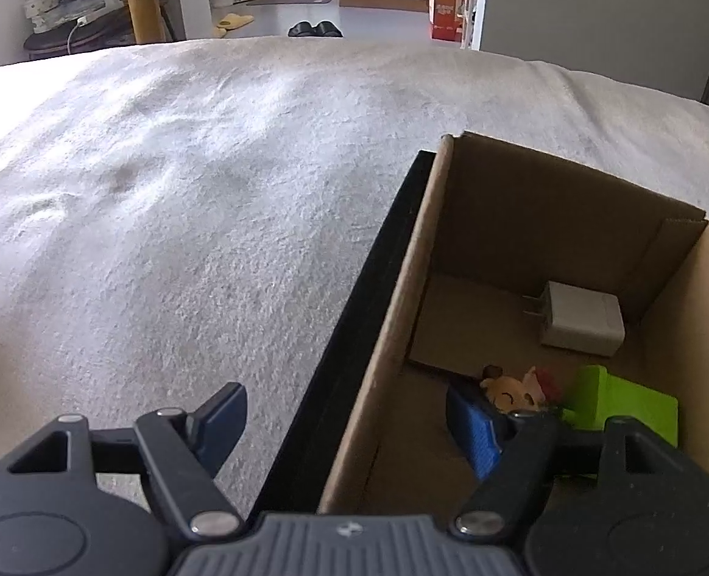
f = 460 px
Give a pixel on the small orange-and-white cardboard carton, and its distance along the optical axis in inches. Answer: (x=444, y=13), 68.6 in
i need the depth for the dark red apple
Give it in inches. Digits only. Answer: Not in the image.
